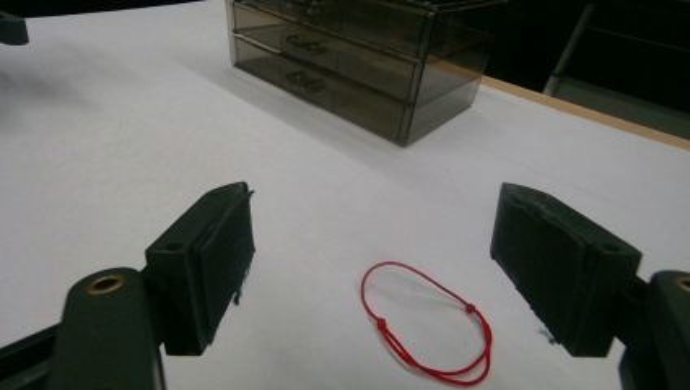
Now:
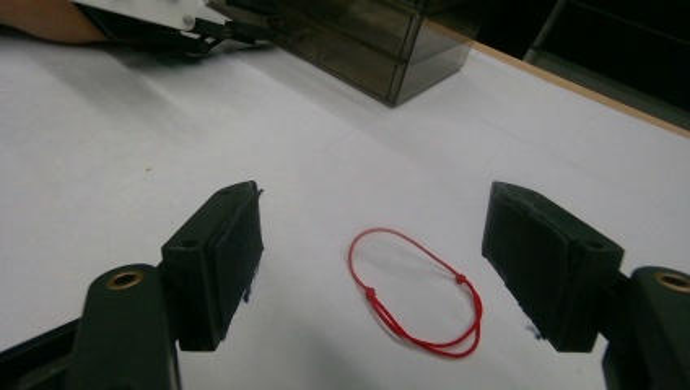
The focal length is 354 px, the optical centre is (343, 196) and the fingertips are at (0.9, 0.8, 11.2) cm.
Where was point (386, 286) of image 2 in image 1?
[397, 317]
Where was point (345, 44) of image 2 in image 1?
[357, 92]
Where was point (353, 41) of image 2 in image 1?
[364, 89]
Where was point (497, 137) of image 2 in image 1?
[508, 169]
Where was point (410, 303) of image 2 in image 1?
[421, 332]
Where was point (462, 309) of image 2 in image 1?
[473, 338]
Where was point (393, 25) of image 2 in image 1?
[399, 72]
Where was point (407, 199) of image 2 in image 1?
[418, 233]
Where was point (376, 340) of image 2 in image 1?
[386, 367]
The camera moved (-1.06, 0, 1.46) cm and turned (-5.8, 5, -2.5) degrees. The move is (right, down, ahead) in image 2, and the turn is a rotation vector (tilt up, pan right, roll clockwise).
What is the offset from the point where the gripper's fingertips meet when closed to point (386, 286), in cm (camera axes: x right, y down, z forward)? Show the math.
Match in image 1: (397, 317)
Lens distortion: small
Corrected for the turn = (397, 317) rotated by (5.8, -5, 2.5) degrees = (360, 279)
Disparity in x = 360 - 386 = -26 px
Pixels from centre = 360 - 343 = 17 px
Depth = (focal length · move right - pixels from centre · move ahead) / disparity = (354 · (-1.06) - 17 · 1.46) / (-26) = (-375.24 - 24.82) / (-26) = -400.06 / (-26) = 15.4 cm
Right of the camera = (x - centre x) · depth / focal length = (386 - 343) · 15.4 / 354 = 1.9 cm
Down from the camera = (y - centre y) · depth / focal length = (286 - 196) · 15.4 / 354 = 3.9 cm
From the fingertips = (right, down, depth) - fingertips = (1.9, 3.9, 15.4) - (0.9, 0.8, 11.2) = (1.0, 3.1, 4.2) cm
Between the fingers? no
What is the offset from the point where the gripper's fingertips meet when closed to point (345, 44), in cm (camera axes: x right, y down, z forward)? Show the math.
Match in image 1: (357, 92)
Lens distortion: small
Corrected for the turn = (357, 92) rotated by (5.8, -5, 2.5) degrees = (332, 52)
Disparity in x = 332 - 345 = -13 px
Pixels from centre = 332 - 343 = -11 px
Depth = (focal length · move right - pixels from centre · move ahead) / disparity = (354 · (-1.06) - (-11) · 1.46) / (-13) = (-375.24 - (-16.06)) / (-13) = -359.18 / (-13) = 27.6 cm
Right of the camera = (x - centre x) · depth / focal length = (345 - 343) · 27.6 / 354 = 0.2 cm
Down from the camera = (y - centre y) · depth / focal length = (44 - 196) · 27.6 / 354 = -11.9 cm
From the fingertips = (right, down, depth) - fingertips = (0.2, -11.9, 27.6) - (0.9, 0.8, 11.2) = (-0.7, -12.7, 16.4) cm
Between the fingers? no
